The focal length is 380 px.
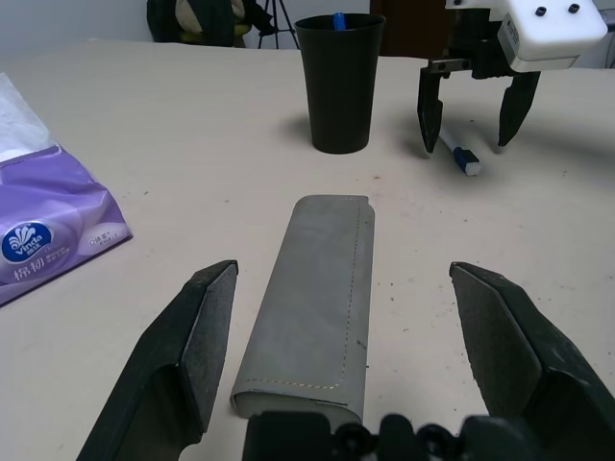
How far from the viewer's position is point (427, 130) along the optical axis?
337mm

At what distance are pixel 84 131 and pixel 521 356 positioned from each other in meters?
0.535

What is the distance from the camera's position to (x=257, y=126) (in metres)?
0.450

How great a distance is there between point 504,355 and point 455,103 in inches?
17.84

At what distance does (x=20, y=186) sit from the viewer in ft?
0.795

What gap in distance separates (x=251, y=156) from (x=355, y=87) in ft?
0.408

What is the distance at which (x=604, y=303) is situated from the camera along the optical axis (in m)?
0.214

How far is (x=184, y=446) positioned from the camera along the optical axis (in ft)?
0.273

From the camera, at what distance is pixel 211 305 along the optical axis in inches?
3.86

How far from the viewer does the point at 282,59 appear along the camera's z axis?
0.697 m

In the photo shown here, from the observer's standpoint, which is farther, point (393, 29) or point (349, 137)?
point (393, 29)

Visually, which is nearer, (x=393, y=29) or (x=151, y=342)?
(x=151, y=342)

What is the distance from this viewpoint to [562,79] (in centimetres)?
51.6

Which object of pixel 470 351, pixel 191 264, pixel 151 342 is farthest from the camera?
pixel 191 264

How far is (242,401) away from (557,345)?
0.133 m

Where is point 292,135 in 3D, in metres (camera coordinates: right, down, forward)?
(-0.017, -0.109, 0.422)

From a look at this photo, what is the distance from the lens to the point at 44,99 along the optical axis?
58.4 cm

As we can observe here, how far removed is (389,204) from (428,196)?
0.034m

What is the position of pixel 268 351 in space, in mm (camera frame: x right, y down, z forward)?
(-18, 55, 174)

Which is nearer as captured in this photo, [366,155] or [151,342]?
[151,342]

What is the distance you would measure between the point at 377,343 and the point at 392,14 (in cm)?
230.3

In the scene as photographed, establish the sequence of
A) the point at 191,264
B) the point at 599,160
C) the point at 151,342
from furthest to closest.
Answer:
the point at 599,160 → the point at 191,264 → the point at 151,342

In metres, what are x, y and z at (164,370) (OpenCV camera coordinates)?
(-0.028, 0.027, 0.074)
